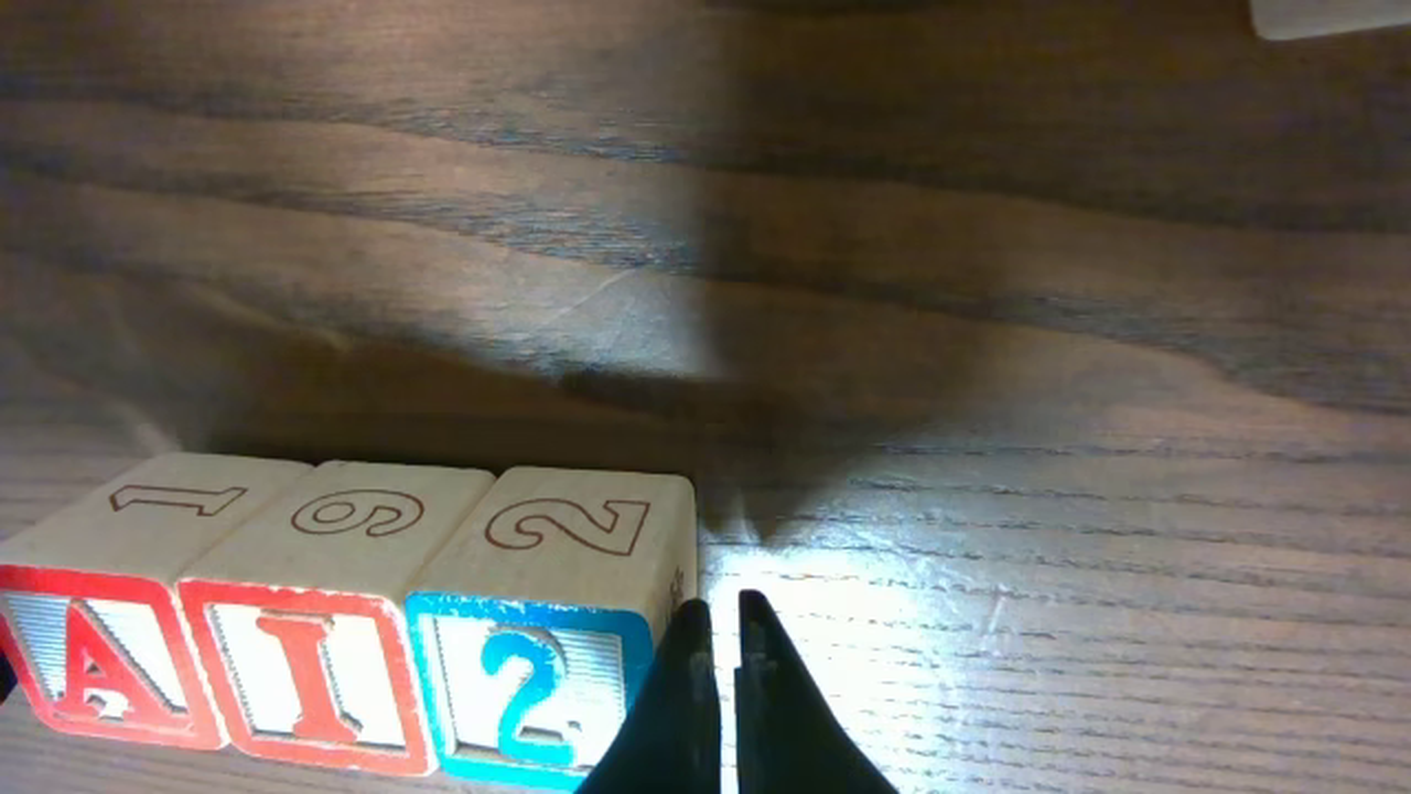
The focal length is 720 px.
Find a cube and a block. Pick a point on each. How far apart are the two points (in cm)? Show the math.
Cube: at (296, 592), depth ≈ 8.4 cm
Block: at (556, 583), depth ≈ 8.3 cm
Gap in the image plane ≈ 3.1 cm
Depth gap = 8.4 - 8.3 = 0.1 cm
Straight-line distance = sqrt(gap in the image plane^2 + depth gap^2) = sqrt(3.1^2 + 0.1^2) = 3.1 cm
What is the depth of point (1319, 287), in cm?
8.0
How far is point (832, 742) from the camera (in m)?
0.060
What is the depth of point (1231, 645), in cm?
9.8
